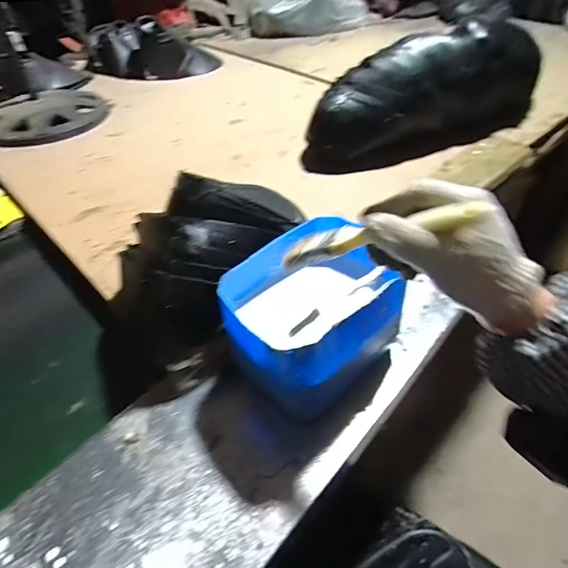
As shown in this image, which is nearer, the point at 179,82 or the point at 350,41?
the point at 179,82

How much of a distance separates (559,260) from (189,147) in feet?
5.095

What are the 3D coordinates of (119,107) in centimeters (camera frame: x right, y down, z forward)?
(-40.4, -43.3, 97.7)

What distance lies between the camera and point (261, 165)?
31.32 inches

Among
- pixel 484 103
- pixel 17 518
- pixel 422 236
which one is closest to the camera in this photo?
pixel 422 236

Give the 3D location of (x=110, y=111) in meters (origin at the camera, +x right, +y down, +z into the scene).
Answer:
(-0.416, -0.414, 0.956)

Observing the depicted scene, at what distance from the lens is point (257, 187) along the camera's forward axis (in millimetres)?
695

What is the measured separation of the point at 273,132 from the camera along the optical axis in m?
0.894

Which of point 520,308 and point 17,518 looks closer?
point 520,308

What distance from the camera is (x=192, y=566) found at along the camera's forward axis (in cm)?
33.6

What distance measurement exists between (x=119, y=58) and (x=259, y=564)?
4.319 ft

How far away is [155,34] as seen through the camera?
3.699 feet

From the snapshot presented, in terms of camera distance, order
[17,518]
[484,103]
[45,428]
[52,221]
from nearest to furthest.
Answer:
[17,518]
[45,428]
[52,221]
[484,103]

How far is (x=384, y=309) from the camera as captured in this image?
40.5cm

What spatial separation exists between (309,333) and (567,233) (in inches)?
62.05

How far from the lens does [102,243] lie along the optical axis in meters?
0.621

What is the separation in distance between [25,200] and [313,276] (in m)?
0.559

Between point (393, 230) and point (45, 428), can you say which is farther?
point (45, 428)

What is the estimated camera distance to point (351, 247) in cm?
31.2

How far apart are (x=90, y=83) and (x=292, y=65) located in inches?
23.41

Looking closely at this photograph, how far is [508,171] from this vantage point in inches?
29.26

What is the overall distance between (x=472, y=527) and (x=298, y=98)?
4.004 feet

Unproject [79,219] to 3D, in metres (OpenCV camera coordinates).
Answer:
(-0.340, -0.106, 0.663)
